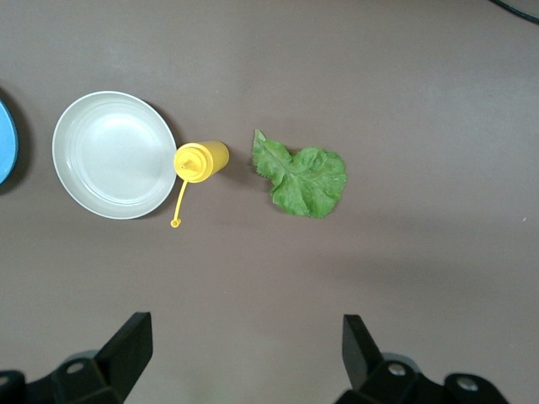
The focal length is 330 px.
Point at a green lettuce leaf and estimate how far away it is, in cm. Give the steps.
Location: (307, 178)
Edges: (256, 166), (342, 191)
Apparent size = √((342 − 256)² + (191 − 166)²) = 90 px
Physical size ≈ 14.2 cm
Depth = focal length × physical size ÷ apparent size = 330 × 14.2 ÷ 90 = 52.1 cm
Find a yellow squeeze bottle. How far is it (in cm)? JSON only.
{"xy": [197, 160], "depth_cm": 37.3}
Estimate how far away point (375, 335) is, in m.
0.580
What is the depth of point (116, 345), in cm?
11.9
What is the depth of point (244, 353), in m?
0.600
